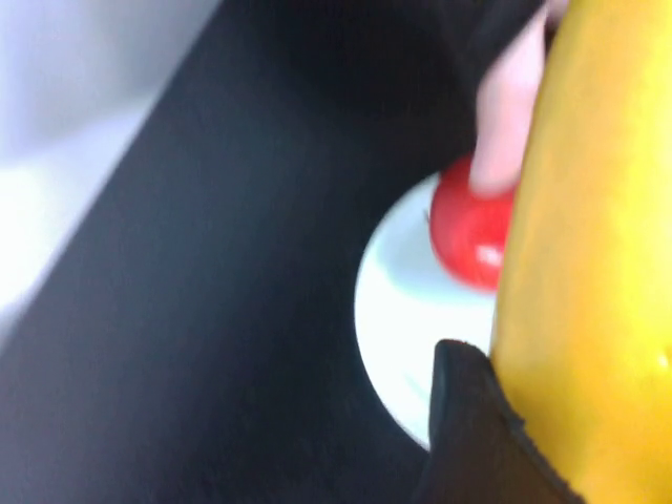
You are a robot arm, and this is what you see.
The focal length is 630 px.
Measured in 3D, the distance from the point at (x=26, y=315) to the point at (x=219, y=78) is 28.1cm.
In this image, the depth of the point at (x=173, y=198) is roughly 50.2cm.
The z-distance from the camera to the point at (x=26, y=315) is 57.1cm.
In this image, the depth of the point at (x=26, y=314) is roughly 57.1cm.
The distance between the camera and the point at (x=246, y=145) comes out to 47.3cm.
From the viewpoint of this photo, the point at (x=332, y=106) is 44.2cm away.
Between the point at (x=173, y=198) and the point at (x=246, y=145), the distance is 7.7cm.
